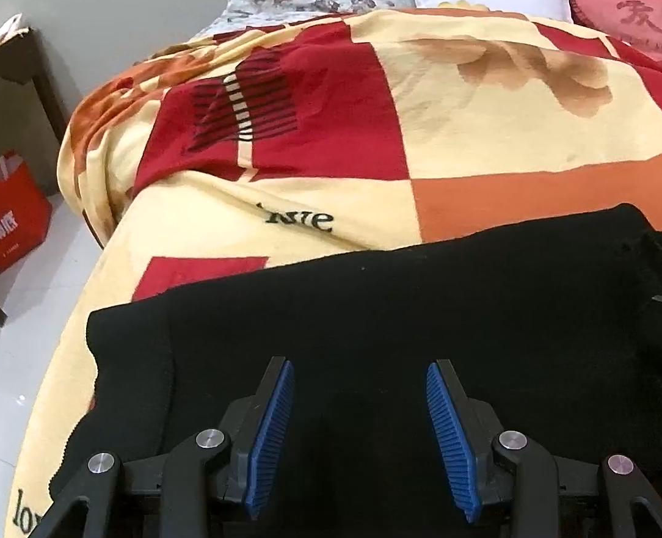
viewer distance to the blanket at (516, 137): 24.8 cm.
sensor-to-pixel (189, 118) distance: 31.6 cm.
distance camera to pixel (53, 259): 113.0 cm.
range to pixel (605, 279): 13.8 cm.
